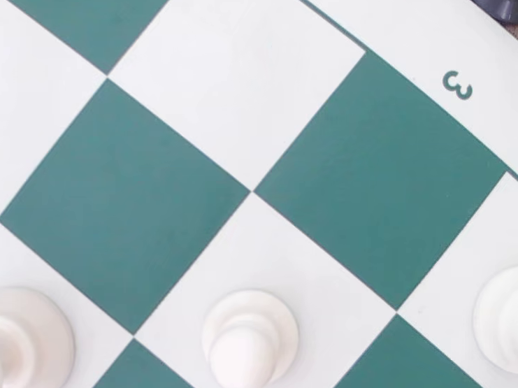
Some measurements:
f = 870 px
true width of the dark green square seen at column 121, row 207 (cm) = 3.7
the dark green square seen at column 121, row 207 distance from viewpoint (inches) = 6.8
